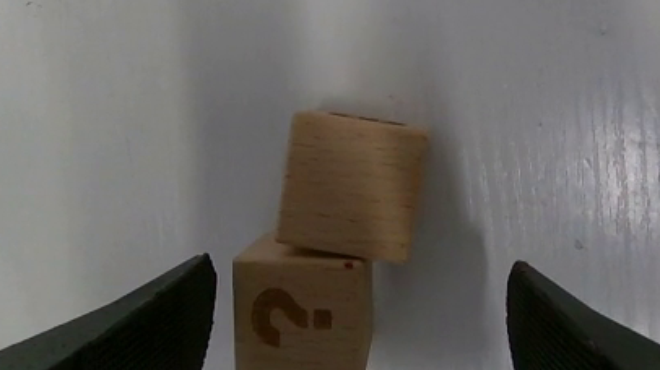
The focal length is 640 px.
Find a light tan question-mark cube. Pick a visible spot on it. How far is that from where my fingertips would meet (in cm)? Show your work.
Where the fingertips would meet: pixel (357, 274), depth ≈ 14.9 cm
Light tan question-mark cube: pixel (299, 301), depth ≈ 14.3 cm
Ahead = object depth - fingertip depth = 14.3 - 14.9 = -0.6 cm
Right of the fingertips ≈ -1.3 cm
Down from the fingertips ≈ 0.5 cm
Distance = √(ahead² + right² + down²) = √((-0.6)² + (-1.3)² + 0.5²) = 1.5 cm
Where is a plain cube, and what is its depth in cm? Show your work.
Pixel: (350, 195)
Edges: (341, 254), (362, 119)
Apparent size = √((362 - 341)² + (254 - 119)²) = 137 px
Physical size ≈ 3.0 cm
Depth = focal length · physical size / apparent size = 640 · 3.0 / 137 = 14.0 cm
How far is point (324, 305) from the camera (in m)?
0.143
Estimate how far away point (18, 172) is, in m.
0.172
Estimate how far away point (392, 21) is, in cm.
16.1
